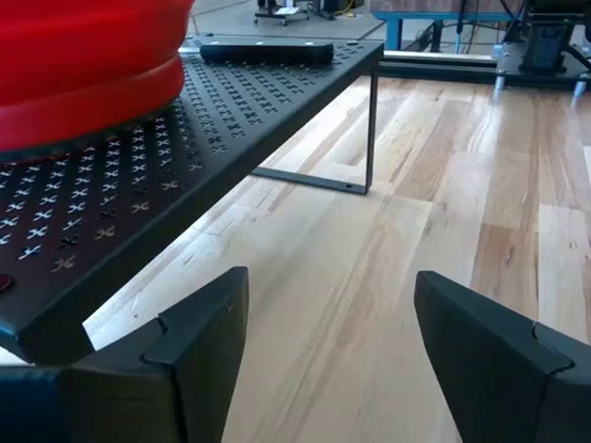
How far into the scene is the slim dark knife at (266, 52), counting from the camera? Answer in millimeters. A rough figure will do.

303 millimetres, roughly.

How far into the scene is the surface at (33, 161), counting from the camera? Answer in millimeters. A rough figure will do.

Its depth is about 188 millimetres.

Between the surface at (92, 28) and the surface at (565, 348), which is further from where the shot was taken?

the surface at (92, 28)

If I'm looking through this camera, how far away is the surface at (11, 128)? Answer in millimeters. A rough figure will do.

The surface at (11, 128) sits about 164 millimetres away.

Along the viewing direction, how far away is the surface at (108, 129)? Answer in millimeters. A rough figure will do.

Close to 189 millimetres.

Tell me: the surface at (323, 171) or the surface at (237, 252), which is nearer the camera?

Going with the surface at (237, 252).

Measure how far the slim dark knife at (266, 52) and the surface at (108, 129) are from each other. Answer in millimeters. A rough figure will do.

I get 157 millimetres.

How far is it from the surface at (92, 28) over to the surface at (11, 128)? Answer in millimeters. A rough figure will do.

My estimate is 55 millimetres.

